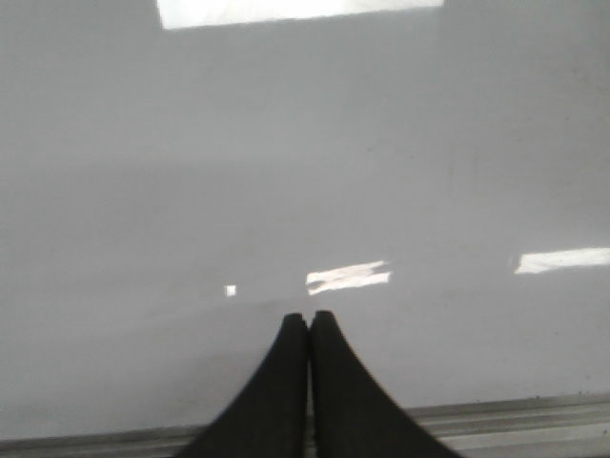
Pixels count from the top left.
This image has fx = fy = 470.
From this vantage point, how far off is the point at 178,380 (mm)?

Roughly 142 mm from the viewpoint.

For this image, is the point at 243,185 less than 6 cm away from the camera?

no

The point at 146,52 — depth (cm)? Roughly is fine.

15 cm or so.

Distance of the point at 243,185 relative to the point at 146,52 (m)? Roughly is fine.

That's roughly 0.05 m.

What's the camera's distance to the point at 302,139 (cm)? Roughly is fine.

Approximately 15 cm.

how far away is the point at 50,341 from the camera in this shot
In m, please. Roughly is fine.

Estimated at 0.14 m.

